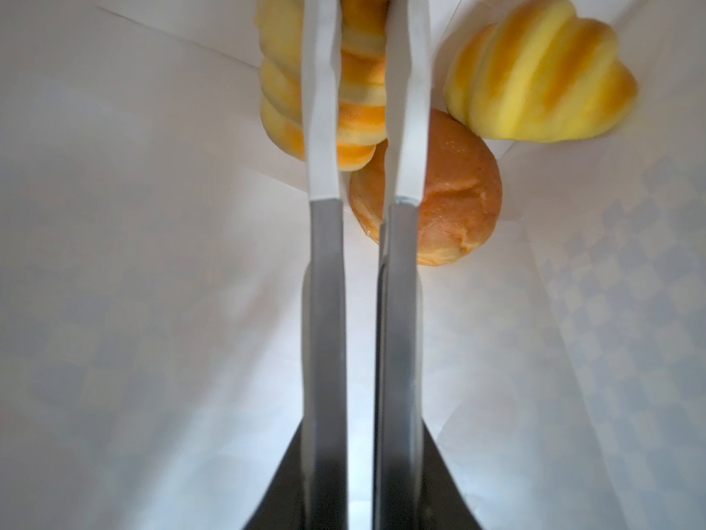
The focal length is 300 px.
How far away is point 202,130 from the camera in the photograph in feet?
0.588

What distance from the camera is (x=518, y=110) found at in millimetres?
148

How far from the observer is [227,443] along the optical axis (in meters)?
0.199

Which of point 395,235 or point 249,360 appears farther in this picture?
point 249,360

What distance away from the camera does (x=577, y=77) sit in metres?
0.135

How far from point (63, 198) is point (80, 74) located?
63mm

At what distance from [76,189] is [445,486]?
21.7cm

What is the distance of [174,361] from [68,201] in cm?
10.2

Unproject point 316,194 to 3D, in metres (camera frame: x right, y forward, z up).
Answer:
(-0.008, 0.069, 0.015)

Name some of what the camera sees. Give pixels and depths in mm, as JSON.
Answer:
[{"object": "browner round bun", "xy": [453, 206], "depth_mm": 162}, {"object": "yellow ridged roll", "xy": [540, 77], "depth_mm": 139}]

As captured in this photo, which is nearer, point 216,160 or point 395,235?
point 395,235

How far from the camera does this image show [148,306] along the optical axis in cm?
18.1

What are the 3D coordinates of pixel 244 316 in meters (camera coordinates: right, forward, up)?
(-0.071, 0.197, -0.032)

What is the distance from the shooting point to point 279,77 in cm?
11.7

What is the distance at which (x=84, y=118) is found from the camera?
163 millimetres

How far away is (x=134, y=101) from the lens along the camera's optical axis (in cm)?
16.9

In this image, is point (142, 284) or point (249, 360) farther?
point (249, 360)

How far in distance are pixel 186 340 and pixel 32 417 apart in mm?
87
